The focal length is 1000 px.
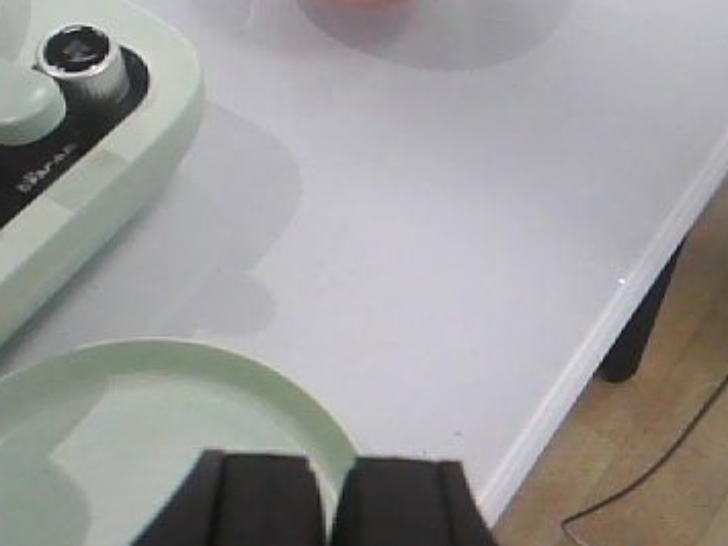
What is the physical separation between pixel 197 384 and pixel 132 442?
0.033m

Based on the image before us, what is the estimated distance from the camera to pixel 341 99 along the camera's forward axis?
0.498 m

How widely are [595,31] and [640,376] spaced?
2.868 ft

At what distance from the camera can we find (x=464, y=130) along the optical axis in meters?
0.487

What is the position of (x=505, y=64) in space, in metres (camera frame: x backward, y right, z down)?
(-0.514, 0.071, -0.105)

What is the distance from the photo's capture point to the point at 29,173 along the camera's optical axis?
1.268ft

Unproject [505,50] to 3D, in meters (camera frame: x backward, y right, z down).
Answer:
(-0.519, 0.072, -0.113)

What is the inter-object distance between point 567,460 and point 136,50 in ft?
3.133

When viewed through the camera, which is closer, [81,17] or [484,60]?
[81,17]

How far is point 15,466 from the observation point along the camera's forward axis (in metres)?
0.374

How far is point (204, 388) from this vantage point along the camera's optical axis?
39.3 centimetres

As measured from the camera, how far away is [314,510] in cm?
10.3

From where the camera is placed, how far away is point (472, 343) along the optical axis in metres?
0.417

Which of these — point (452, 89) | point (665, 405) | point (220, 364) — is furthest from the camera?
point (665, 405)

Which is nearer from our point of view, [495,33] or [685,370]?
[495,33]

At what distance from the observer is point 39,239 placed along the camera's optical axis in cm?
37.1

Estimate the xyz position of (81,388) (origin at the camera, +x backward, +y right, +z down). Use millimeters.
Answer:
(-389, -111, 45)

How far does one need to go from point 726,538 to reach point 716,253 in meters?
0.429

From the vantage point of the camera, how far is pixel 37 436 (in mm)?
381

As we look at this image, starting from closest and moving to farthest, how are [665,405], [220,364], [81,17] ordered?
[220,364] → [81,17] → [665,405]

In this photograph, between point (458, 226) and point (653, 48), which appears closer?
point (458, 226)

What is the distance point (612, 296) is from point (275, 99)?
0.189m
